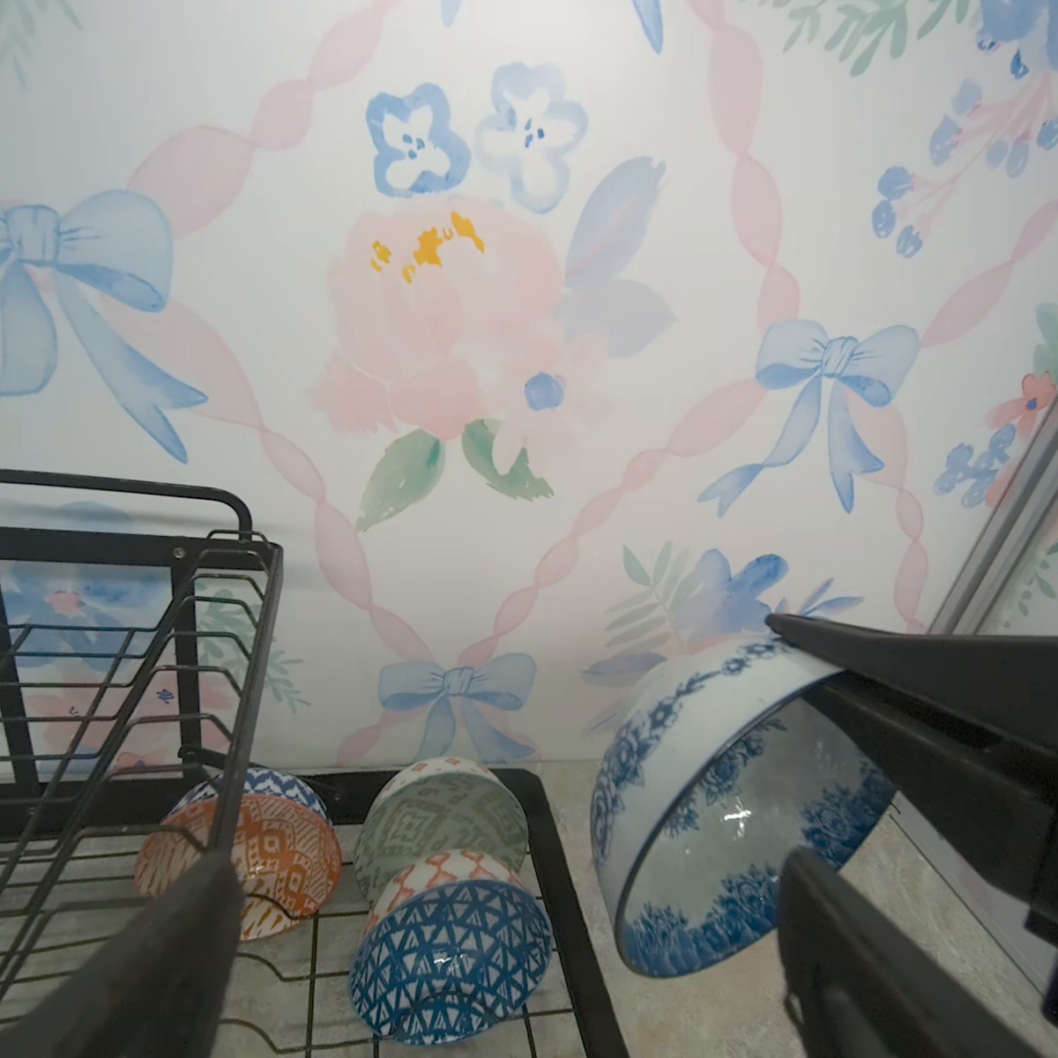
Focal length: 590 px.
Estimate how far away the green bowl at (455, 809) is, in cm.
38.7
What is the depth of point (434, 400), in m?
0.431
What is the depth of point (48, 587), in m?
0.427
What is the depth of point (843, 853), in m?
0.212
